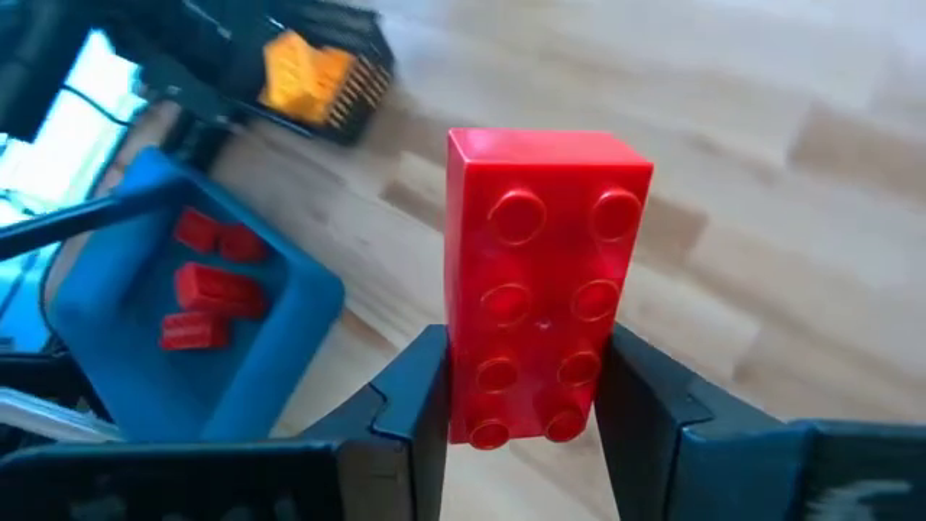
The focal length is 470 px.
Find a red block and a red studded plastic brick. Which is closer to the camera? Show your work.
Red block: pixel (220, 291), depth ≈ 37.2 cm
Red studded plastic brick: pixel (547, 188), depth ≈ 7.4 cm
Comparison: 7.4 < 37.2
Closer: red studded plastic brick
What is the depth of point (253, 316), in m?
0.41
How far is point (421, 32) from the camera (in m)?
0.41
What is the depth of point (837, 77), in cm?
26.5
